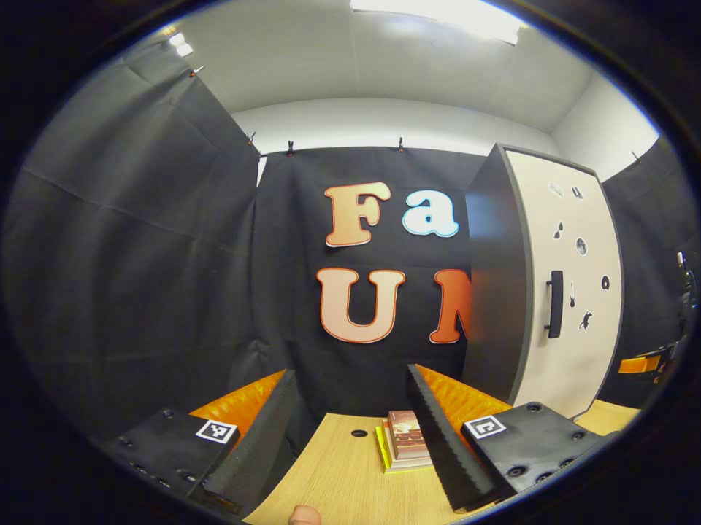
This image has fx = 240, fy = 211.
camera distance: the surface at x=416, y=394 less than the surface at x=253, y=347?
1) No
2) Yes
2) Yes
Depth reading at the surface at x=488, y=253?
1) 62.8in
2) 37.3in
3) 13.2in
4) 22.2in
4) 22.2in
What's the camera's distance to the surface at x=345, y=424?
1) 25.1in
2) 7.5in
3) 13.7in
1) 25.1in
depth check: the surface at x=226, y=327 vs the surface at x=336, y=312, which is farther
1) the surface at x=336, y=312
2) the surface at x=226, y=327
1) the surface at x=336, y=312
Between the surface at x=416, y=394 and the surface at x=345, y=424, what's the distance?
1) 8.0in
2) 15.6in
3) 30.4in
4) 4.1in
3) 30.4in
